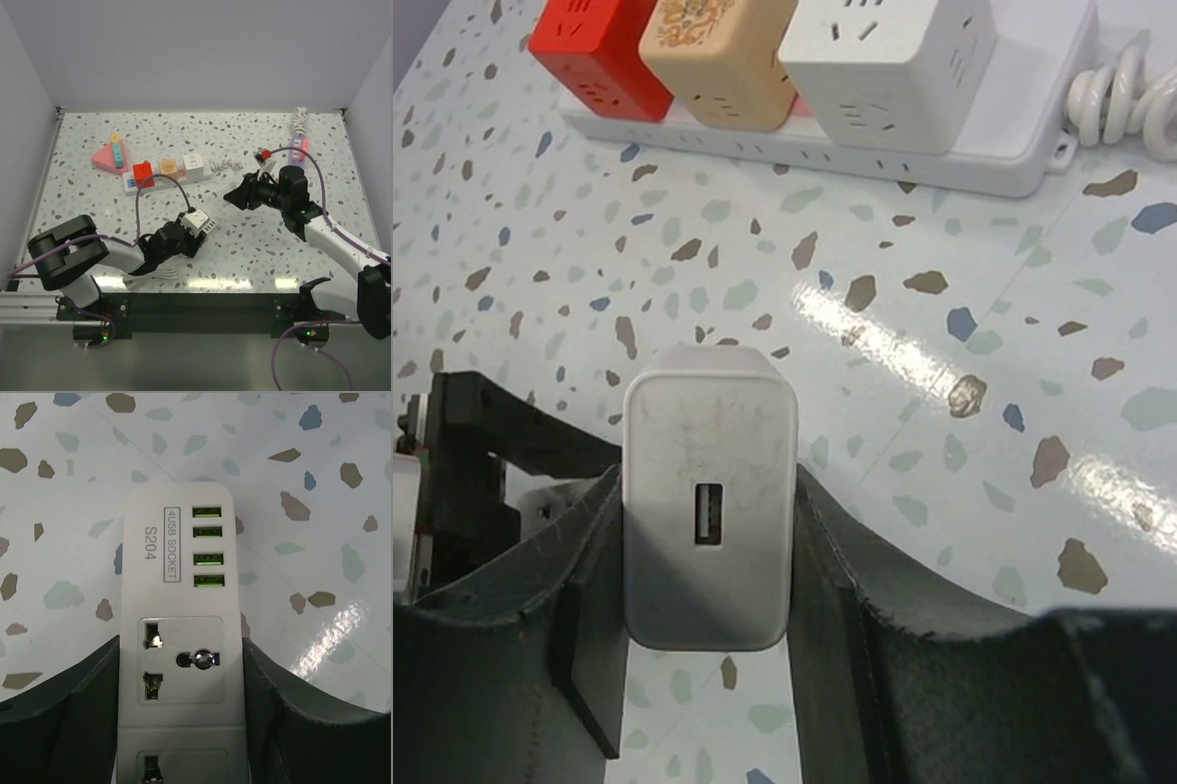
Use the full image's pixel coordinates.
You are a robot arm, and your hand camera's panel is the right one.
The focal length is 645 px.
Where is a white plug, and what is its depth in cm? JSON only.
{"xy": [706, 473], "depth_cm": 11.6}
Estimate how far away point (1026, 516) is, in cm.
24.6
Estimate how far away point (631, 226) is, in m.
0.395
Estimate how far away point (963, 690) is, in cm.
4.7
